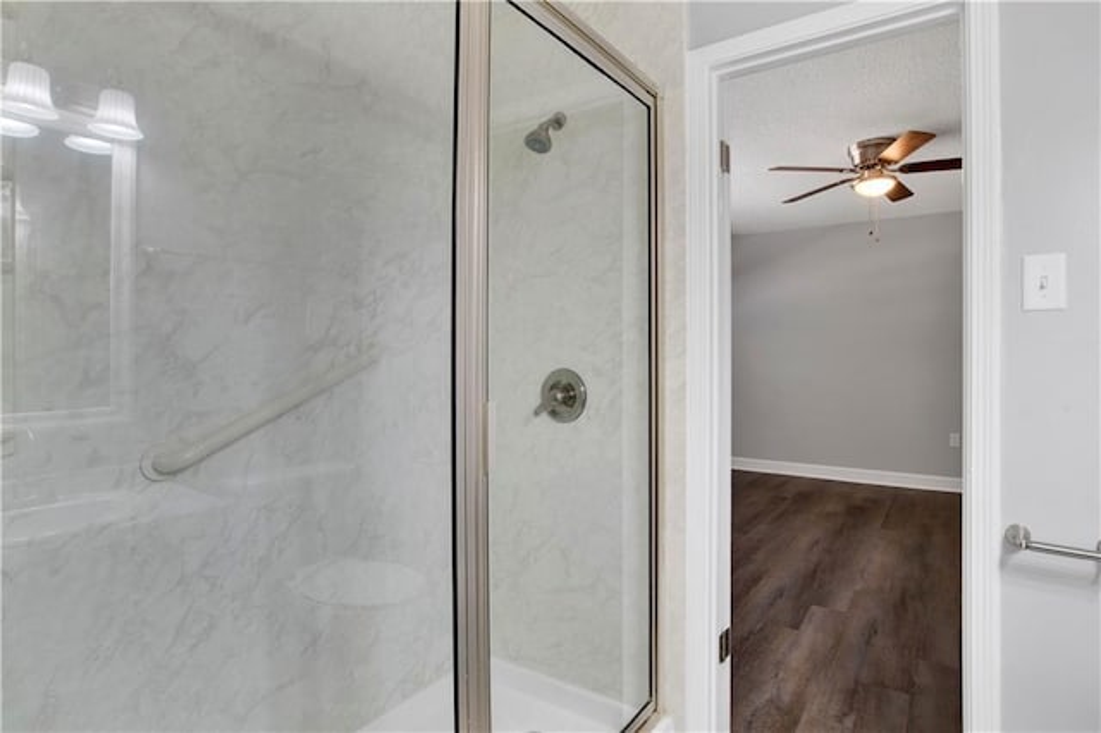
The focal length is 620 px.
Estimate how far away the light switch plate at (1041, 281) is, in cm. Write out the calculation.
Opposite edges: (1044, 253), (1044, 310)
Real size ≈ 11.9 cm
Size in pixels = 310 - 253 = 57 px
Depth = focal length · real size / size in pixels = 620 · 11.9 / 57 = 129.4 cm
